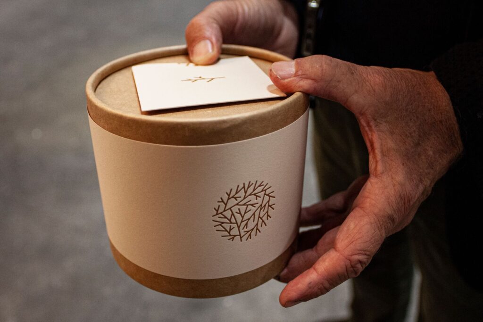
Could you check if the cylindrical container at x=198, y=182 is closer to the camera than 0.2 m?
No.
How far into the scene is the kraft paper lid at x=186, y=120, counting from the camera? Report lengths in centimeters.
From the lens, the kraft paper lid at x=186, y=120 is about 39 cm away.
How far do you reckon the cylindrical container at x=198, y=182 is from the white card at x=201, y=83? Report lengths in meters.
From the cylindrical container at x=198, y=182 to the white card at x=201, y=83 it is 0.09 m.
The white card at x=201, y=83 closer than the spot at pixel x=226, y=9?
Yes.
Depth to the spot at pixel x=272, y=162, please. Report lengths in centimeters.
Measured from the camera, the spot at pixel x=272, y=162 is 42 cm away.
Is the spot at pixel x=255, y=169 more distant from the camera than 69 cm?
No.
